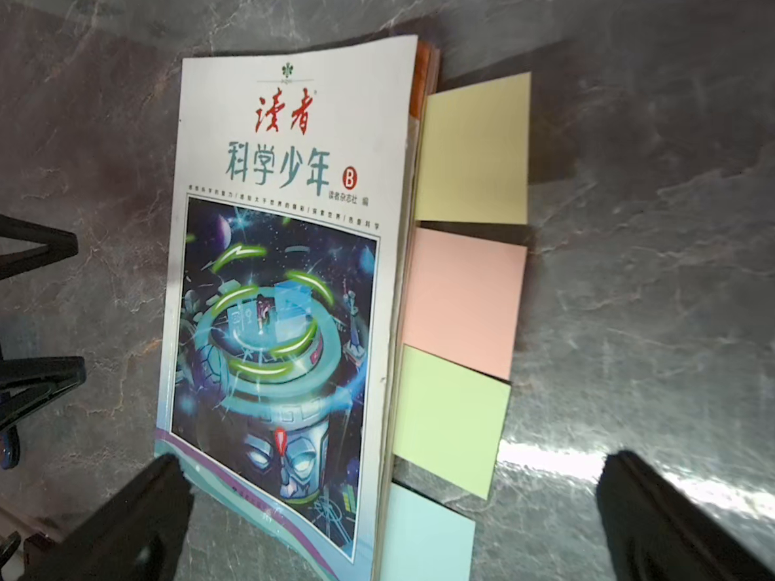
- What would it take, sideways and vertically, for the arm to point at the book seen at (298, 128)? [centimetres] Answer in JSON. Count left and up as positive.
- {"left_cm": 5.3, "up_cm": 2.4}
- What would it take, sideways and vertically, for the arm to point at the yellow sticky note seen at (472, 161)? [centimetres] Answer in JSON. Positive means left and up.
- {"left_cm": -3.6, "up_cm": 2.6}
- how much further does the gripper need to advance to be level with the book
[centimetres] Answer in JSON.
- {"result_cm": 18.6}
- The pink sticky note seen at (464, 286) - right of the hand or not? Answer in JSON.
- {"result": true}
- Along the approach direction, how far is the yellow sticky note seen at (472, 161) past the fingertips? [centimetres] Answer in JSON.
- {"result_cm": 12.7}
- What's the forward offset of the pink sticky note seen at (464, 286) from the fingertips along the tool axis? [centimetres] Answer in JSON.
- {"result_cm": 10.3}
